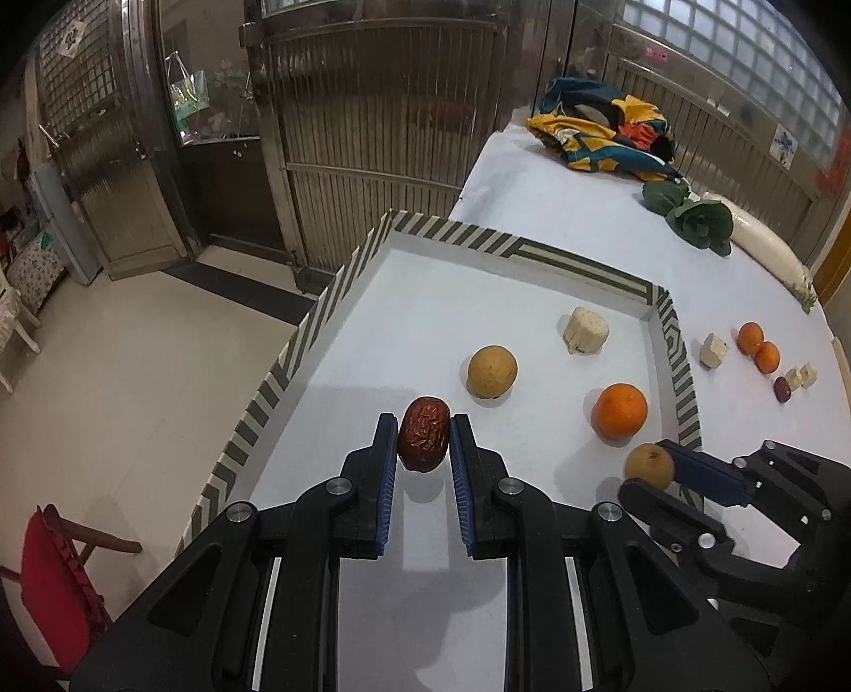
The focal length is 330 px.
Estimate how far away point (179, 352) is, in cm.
110.3
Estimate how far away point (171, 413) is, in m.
0.94
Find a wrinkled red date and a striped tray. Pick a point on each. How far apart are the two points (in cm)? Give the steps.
Wrinkled red date: at (424, 434), depth ~ 11.5 cm
Striped tray: at (580, 262), depth ~ 21.1 cm
Offset in the image plane ~ 14.6 cm
Depth offset = 21.1 - 11.5 = 9.6 cm
Straight-line distance = sqrt(offset in the image plane**2 + depth offset**2) = sqrt(14.6**2 + 9.6**2) = 17.5 cm
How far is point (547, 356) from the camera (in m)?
0.20
